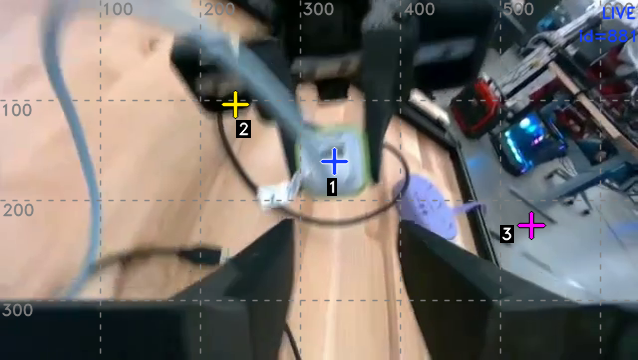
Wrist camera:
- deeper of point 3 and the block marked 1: point 3
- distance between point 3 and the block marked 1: 3.1 m
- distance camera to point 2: 0.2 m
